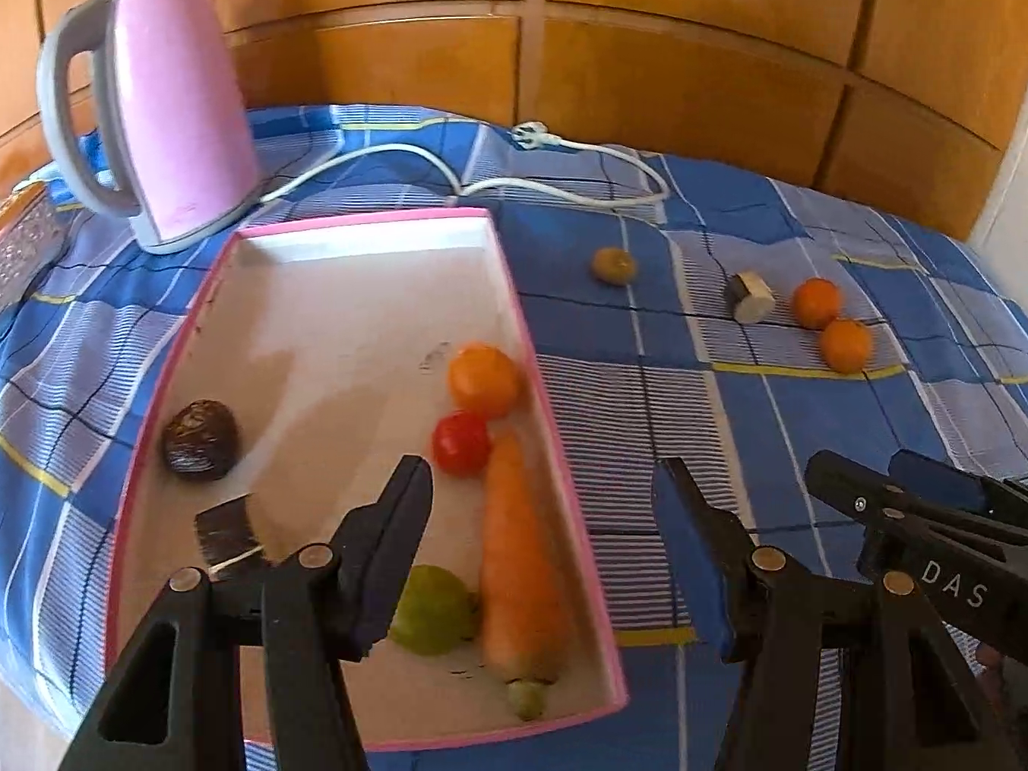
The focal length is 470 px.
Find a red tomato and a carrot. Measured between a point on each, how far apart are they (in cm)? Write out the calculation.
Red tomato: pixel (461, 443), depth ~ 18.1 cm
Carrot: pixel (518, 565), depth ~ 14.7 cm
Difference across the image ~ 4.3 cm
Depth difference = 18.1 - 14.7 = 3.4 cm
Straight-line distance = sqrt(difference across the image**2 + depth difference**2) = sqrt(4.3**2 + 3.4**2) = 5.5 cm
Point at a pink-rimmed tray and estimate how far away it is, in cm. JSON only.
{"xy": [367, 332], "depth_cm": 25.4}
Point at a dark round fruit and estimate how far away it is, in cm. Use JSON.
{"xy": [200, 441], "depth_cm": 16.4}
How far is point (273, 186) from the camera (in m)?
0.38
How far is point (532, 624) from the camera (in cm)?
13.0
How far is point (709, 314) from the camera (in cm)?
30.2
